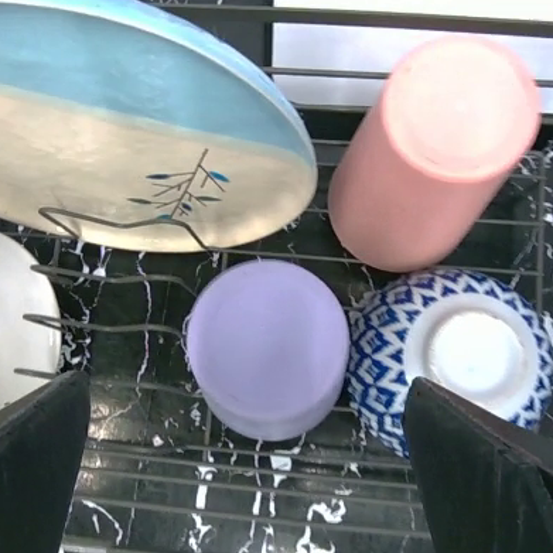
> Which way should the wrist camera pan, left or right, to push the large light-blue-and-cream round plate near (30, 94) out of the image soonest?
right
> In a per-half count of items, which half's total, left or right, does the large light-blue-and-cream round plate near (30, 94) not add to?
right
